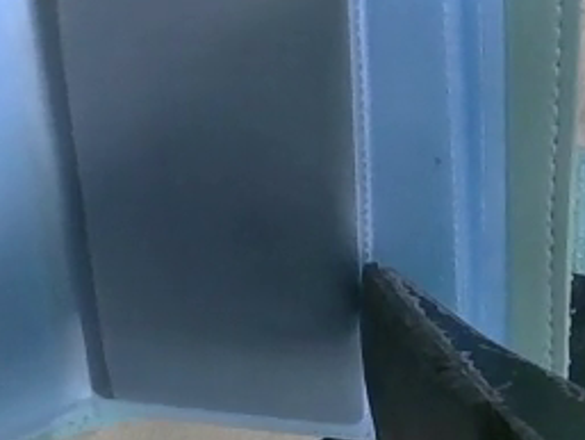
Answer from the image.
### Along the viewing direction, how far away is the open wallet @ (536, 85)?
12.9 cm

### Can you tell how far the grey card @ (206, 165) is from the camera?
14.7 cm

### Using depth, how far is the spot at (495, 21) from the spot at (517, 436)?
6.5 cm

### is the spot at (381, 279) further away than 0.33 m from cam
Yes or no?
no

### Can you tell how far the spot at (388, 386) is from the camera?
12.8 cm

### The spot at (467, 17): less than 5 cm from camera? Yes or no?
no

